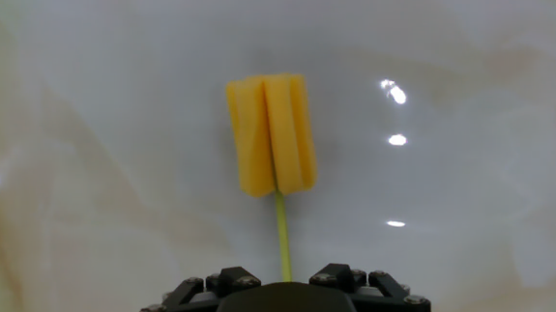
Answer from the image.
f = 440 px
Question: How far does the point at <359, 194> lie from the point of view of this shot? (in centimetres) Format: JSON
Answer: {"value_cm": 30.5}

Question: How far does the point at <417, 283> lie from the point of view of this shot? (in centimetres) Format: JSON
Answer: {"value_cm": 30.8}

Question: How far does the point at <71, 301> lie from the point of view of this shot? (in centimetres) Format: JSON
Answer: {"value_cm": 29.4}

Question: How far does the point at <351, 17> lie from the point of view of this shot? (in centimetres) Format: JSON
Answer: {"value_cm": 30.3}

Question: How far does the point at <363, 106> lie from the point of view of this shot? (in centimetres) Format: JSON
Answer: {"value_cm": 30.4}

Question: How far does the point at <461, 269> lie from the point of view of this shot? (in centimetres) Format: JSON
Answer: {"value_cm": 31.0}

